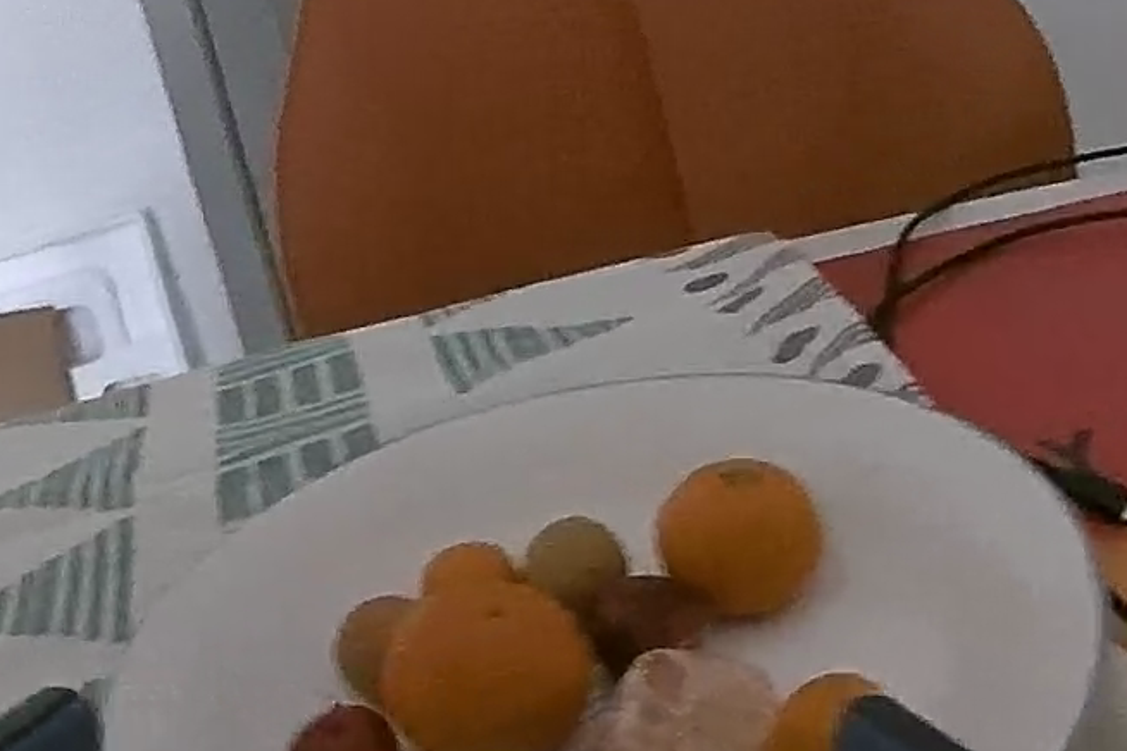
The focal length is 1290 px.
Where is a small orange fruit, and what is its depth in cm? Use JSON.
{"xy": [743, 533], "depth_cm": 28.6}
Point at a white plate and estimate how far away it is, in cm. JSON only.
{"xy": [962, 595], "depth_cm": 25.6}
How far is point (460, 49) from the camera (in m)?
0.75
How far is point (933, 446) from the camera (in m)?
0.29
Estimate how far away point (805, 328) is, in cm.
41.8
